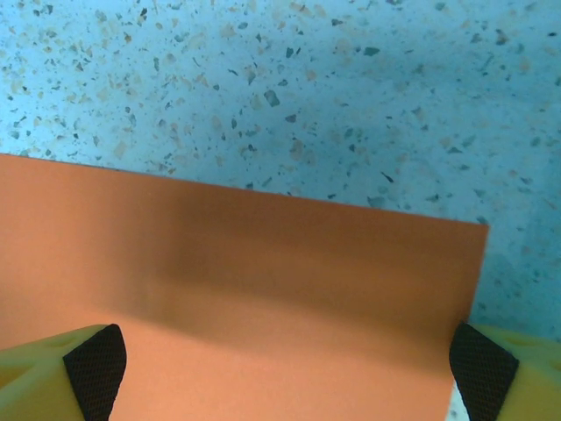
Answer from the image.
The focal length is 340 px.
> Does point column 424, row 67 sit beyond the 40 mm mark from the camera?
yes
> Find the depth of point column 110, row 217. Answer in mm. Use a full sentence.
The range from the camera to point column 110, row 217 is 108 mm.
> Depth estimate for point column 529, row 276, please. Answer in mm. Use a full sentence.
The range from the camera to point column 529, row 276 is 89 mm.
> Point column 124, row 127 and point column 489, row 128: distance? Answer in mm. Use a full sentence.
The distance of point column 124, row 127 from point column 489, row 128 is about 102 mm.
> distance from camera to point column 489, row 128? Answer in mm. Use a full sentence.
From where the picture was taken, point column 489, row 128 is about 86 mm away.
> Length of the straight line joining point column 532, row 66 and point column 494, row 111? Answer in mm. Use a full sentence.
The segment joining point column 532, row 66 and point column 494, row 111 has a length of 13 mm.
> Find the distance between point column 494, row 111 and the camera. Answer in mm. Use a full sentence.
The range from the camera to point column 494, row 111 is 85 mm.
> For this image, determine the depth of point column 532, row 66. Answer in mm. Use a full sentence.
The range from the camera to point column 532, row 66 is 82 mm.
